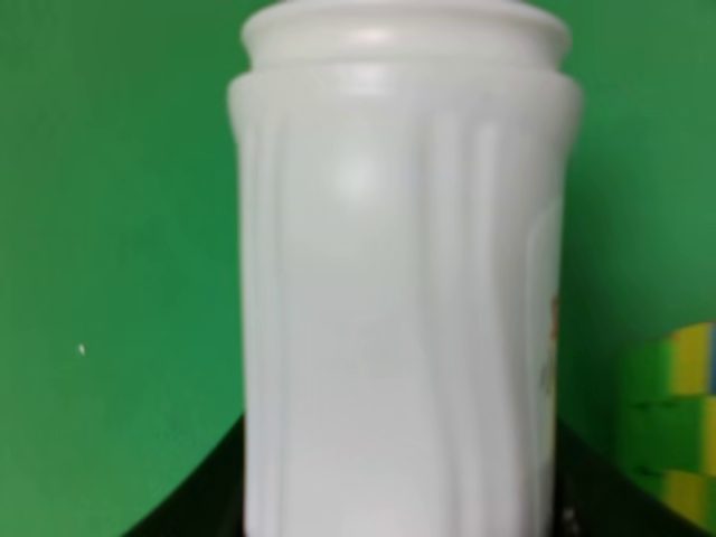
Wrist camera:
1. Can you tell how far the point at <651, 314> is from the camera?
The camera is 0.157 m from the point at <651, 314>.
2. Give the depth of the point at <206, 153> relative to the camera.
I'd say 0.164 m.
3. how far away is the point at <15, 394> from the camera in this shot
Somewhere near 0.155 m.
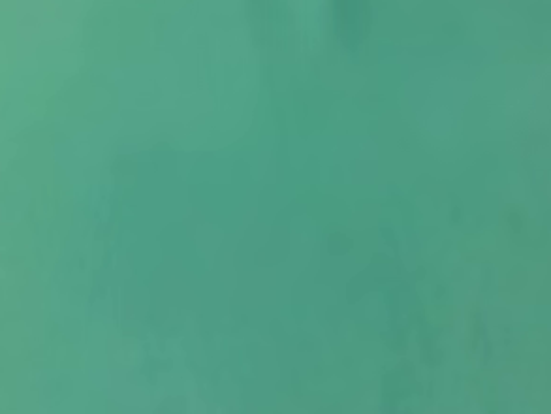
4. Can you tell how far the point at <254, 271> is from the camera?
The camera is 0.391 m from the point at <254, 271>.
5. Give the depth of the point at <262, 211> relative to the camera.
I'd say 0.400 m.
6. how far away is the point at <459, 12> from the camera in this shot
Somewhere near 0.428 m.
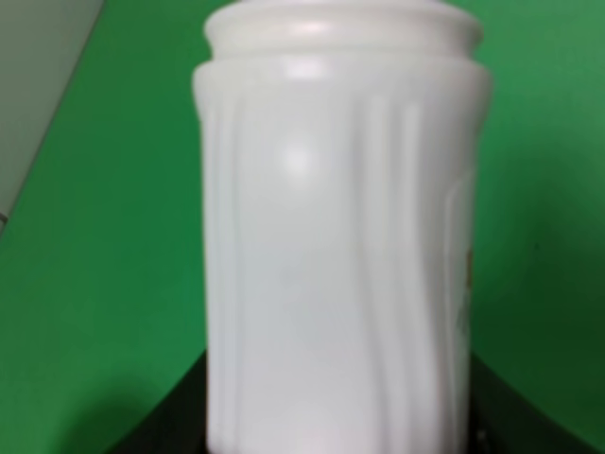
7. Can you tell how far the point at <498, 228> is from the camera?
The camera is 0.273 m from the point at <498, 228>.
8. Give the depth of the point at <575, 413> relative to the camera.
I'd say 0.230 m.
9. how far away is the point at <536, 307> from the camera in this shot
Somewhere near 0.252 m.
